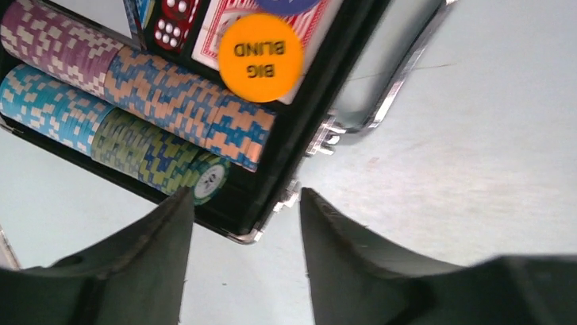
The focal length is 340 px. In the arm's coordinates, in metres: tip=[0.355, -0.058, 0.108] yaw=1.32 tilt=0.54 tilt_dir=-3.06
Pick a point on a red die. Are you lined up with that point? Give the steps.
Red die: pixel (171, 29)
Where the gripper would land: (264, 150)
Gap right in the image: about -0.057 m
Gap up in the image: about 0.066 m
Image right, in the arm's axes = (cos(yaw), sin(yaw)) = (cos(1.32), sin(1.32)) = (0.248, 0.969)
Image up, in the arm's axes = (-sin(yaw), cos(yaw)) = (-0.969, 0.248)
Move = gap right * image right + gap up * image up = -0.057 * (0.248, 0.969) + 0.066 * (-0.969, 0.248) = (-0.078, -0.039) m
New position = tip + move = (0.355, -0.058) + (-0.078, -0.039) = (0.277, -0.097) m
Distance to move = sqrt((-0.078)^2 + (-0.039)^2) = 0.087 m
Lined up (within 0.02 m)? 0.087 >= 0.02, so no
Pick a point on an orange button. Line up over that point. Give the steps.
Orange button: pixel (260, 55)
Where the gripper would land: (264, 150)
Gap right in the image: about -0.004 m
Gap up in the image: about 0.053 m
Image right, in the arm's axes = (cos(yaw), sin(yaw)) = (cos(1.32), sin(1.32)) = (0.248, 0.969)
Image up, in the arm's axes = (-sin(yaw), cos(yaw)) = (-0.969, 0.248)
Move = gap right * image right + gap up * image up = -0.004 * (0.248, 0.969) + 0.053 * (-0.969, 0.248) = (-0.052, 0.009) m
New position = tip + move = (0.355, -0.058) + (-0.052, 0.009) = (0.303, -0.049) m
Distance to move = sqrt((-0.052)^2 + 0.009^2) = 0.053 m
Lined up before moving (within 0.02 m)? 0.053 >= 0.02, so no
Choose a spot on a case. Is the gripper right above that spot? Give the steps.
Case: pixel (258, 192)
Where the gripper would land: (264, 150)
Gap right in the image: about -0.004 m
Gap up in the image: about -0.033 m
Image right, in the arm's axes = (cos(yaw), sin(yaw)) = (cos(1.32), sin(1.32)) = (0.248, 0.969)
Image up, in the arm's axes = (-sin(yaw), cos(yaw)) = (-0.969, 0.248)
Move = gap right * image right + gap up * image up = -0.004 * (0.248, 0.969) + (-0.033) * (-0.969, 0.248) = (0.031, -0.012) m
New position = tip + move = (0.355, -0.058) + (0.031, -0.012) = (0.386, -0.070) m
Distance to move = sqrt(0.031^2 + (-0.012)^2) = 0.033 m
Lined up (within 0.02 m)? 0.033 >= 0.02, so no
